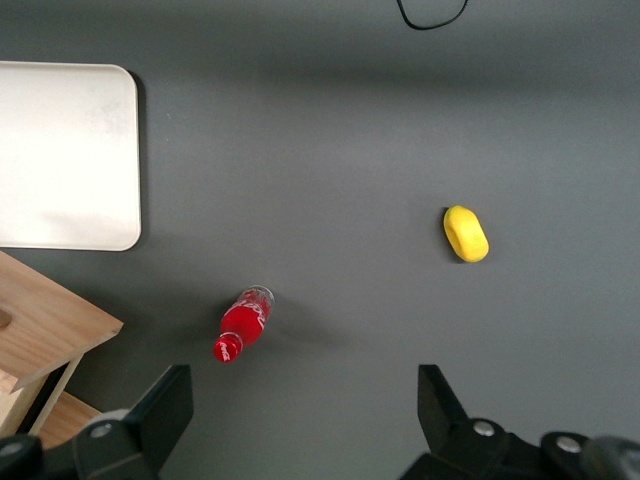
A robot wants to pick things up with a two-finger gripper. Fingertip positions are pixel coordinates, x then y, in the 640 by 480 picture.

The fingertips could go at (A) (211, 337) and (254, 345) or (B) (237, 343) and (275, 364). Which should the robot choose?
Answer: A

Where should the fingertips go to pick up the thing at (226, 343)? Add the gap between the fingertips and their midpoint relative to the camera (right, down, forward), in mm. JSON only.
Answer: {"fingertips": [[213, 329], [251, 351]], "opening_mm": 50, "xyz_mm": [-106, 115, 441]}

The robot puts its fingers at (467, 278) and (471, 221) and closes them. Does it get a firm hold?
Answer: No

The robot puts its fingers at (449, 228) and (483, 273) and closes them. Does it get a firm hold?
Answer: No

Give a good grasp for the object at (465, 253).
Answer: [[441, 246], [483, 223]]

